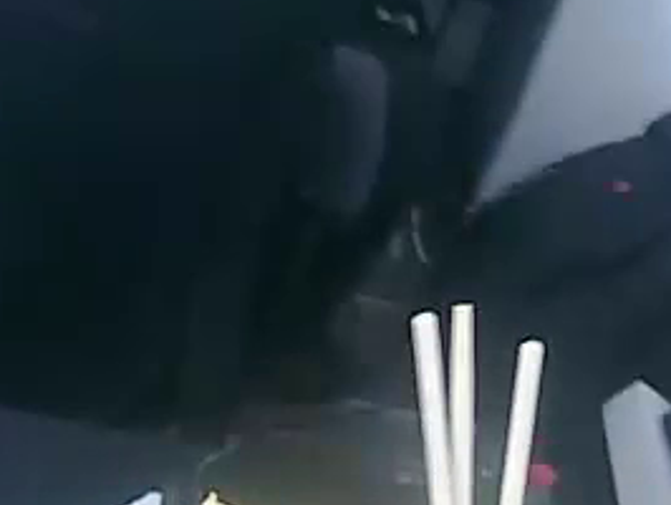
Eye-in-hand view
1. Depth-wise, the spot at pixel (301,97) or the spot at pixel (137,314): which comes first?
the spot at pixel (301,97)
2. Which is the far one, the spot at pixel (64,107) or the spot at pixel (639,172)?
the spot at pixel (639,172)
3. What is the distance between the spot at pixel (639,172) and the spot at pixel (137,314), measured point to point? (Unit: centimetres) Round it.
about 72cm
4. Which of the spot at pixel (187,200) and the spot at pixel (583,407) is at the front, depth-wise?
the spot at pixel (187,200)
